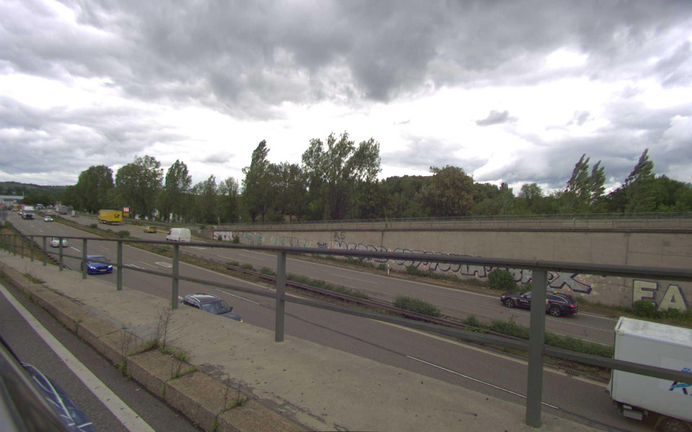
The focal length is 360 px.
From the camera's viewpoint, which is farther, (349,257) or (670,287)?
(349,257)

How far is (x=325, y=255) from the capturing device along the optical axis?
155 ft

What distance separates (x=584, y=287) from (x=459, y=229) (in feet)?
35.6

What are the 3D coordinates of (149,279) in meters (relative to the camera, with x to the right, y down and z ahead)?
(-16.92, 5.54, 31.79)

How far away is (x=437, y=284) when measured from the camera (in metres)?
33.9

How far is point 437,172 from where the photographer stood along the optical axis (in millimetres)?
46750

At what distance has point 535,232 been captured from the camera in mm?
30474

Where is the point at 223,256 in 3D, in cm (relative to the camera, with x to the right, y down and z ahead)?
(-1570, 548, 4805)

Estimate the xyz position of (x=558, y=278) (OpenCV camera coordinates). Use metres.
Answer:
(17.68, 5.04, 29.14)

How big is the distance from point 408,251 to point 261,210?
43364 mm

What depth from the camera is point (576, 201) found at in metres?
37.4

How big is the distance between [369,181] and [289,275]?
29.6 meters

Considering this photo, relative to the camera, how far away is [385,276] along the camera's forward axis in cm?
3738

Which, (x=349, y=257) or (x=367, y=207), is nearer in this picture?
(x=349, y=257)

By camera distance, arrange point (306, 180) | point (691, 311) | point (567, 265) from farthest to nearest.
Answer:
point (306, 180)
point (567, 265)
point (691, 311)

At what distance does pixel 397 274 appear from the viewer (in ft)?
125

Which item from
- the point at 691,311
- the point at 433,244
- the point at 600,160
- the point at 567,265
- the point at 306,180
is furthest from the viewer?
the point at 306,180

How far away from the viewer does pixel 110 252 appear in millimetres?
48260

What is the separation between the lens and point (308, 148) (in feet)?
220

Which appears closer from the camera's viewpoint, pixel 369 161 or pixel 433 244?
pixel 433 244

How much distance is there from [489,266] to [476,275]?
150 centimetres

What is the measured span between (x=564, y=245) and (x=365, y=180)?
31653mm

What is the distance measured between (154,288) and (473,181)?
37.1 meters
